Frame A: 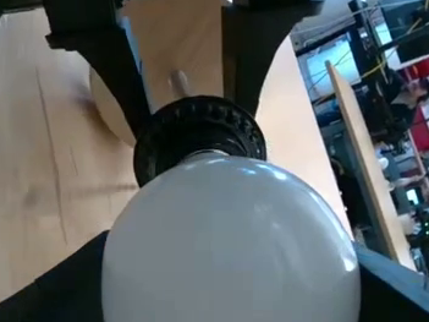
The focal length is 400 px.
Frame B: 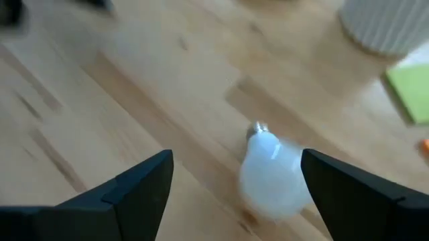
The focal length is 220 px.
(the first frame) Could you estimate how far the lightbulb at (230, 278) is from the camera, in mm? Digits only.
73
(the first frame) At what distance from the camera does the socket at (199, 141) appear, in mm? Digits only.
158
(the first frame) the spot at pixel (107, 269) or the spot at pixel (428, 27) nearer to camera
spot at pixel (107, 269)
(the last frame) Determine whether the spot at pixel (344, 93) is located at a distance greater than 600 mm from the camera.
no
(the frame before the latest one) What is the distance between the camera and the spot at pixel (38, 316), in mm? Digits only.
59
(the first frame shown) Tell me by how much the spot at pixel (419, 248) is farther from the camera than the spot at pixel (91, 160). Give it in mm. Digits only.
2613
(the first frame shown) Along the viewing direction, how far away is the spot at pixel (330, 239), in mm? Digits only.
79
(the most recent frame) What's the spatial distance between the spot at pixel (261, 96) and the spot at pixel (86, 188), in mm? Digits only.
211
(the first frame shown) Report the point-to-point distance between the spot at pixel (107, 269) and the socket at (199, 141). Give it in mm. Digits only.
87
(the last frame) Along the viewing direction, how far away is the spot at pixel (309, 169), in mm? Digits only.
98
